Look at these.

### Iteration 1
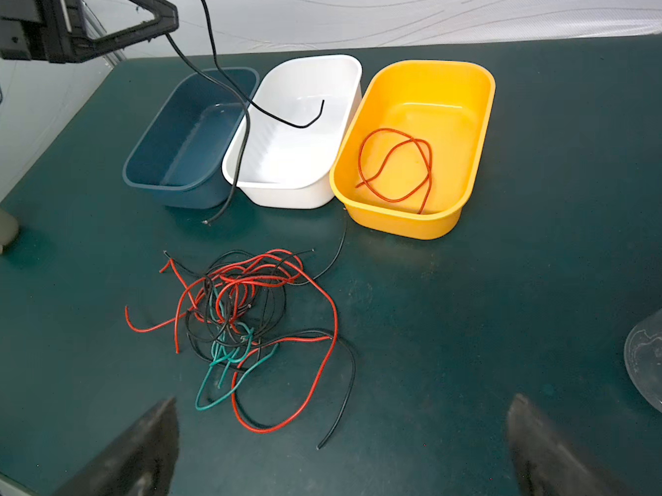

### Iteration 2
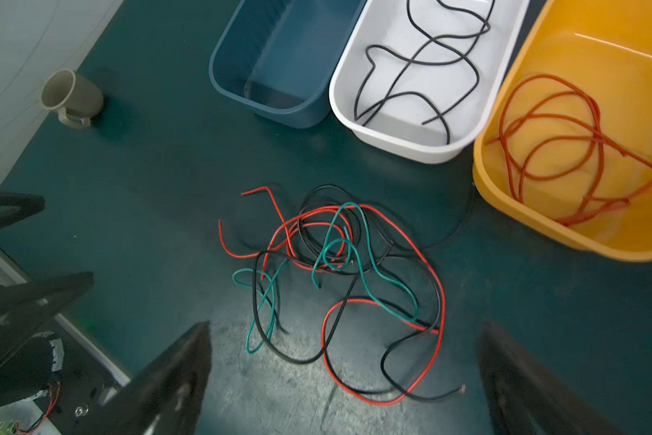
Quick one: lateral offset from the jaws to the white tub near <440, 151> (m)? 0.092 meters right
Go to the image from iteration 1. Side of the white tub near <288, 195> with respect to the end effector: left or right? left
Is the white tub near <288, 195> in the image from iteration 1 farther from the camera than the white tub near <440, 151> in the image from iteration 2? yes
